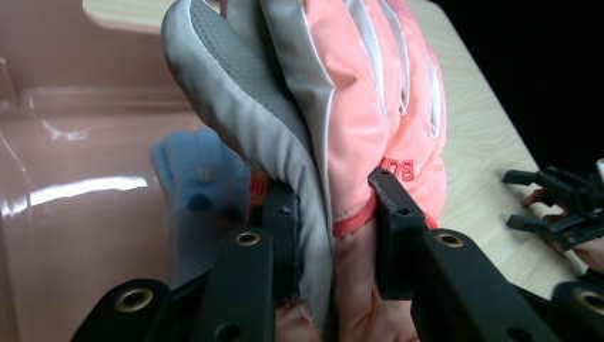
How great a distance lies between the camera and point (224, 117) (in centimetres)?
8.0

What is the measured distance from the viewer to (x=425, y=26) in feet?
1.921

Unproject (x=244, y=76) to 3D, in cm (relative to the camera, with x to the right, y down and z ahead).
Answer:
(-1.5, -2.5, 8.1)

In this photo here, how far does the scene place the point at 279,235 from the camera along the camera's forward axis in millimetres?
78

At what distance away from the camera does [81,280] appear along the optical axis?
15.4 centimetres

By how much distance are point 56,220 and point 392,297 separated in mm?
170

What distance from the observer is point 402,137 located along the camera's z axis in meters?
0.099

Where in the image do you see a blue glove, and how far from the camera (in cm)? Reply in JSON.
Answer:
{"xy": [195, 188], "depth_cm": 17.3}

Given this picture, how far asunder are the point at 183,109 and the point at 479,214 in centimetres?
38.3

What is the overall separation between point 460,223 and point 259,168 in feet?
1.161

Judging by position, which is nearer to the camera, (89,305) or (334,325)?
(334,325)

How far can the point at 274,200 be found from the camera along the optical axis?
0.269 feet

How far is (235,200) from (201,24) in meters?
0.114

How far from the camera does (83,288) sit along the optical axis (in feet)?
0.503

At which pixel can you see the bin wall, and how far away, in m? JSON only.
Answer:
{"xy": [77, 214], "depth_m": 0.164}

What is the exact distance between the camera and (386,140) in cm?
9.2

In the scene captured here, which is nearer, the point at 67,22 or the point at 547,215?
the point at 67,22

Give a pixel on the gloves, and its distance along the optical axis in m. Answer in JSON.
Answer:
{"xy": [369, 121], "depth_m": 0.084}

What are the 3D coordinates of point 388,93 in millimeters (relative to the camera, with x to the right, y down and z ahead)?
(26, -23, 92)

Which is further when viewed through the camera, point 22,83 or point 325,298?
point 22,83
